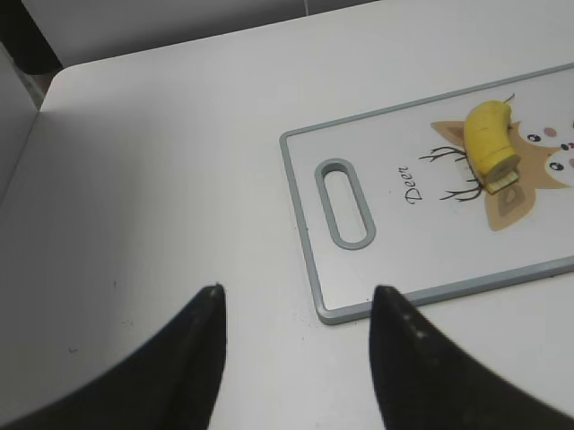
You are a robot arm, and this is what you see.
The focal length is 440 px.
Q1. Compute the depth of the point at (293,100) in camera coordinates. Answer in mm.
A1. The camera sees the point at (293,100) at a depth of 515 mm.

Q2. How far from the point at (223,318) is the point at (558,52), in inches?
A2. Taking depth into account, the point at (558,52) and the point at (223,318) are 21 in apart.

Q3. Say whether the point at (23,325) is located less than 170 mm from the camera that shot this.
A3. nope

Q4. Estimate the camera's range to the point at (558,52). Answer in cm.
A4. Measured from the camera, the point at (558,52) is 50 cm away.

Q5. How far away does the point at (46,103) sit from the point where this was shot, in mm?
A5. The point at (46,103) has a depth from the camera of 575 mm.

